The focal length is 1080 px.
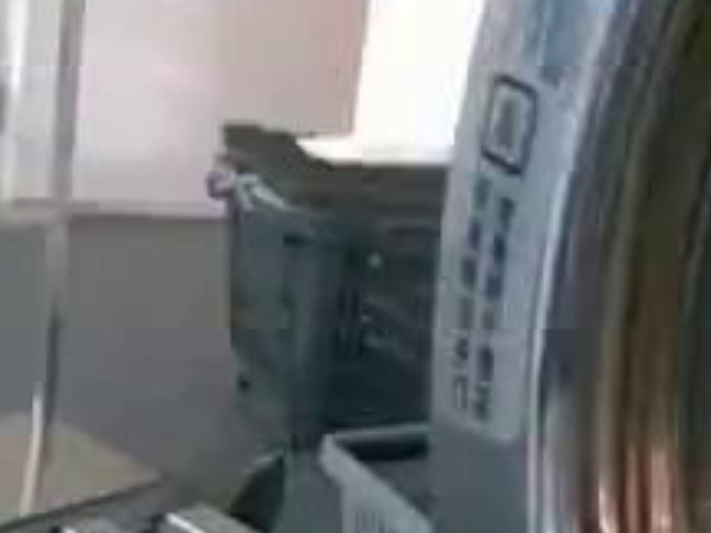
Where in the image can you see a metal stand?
(8, 87)

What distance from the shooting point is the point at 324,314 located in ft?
5.137

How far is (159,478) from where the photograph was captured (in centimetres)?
149.5

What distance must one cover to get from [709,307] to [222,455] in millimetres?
1381

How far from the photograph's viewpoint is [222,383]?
1927 millimetres

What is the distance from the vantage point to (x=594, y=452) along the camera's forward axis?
0.259m

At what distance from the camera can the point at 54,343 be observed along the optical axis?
59.68 inches

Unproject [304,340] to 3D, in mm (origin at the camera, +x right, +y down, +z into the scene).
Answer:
(-69, 104, 1573)

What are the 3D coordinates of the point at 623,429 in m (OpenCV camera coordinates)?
(0.066, 0.040, 0.260)

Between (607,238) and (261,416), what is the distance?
149.2cm

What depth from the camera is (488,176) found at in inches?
10.31

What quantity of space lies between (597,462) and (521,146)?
3.11 inches

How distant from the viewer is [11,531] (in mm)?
1326

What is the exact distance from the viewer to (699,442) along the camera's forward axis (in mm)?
270

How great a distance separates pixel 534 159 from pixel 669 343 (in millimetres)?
58
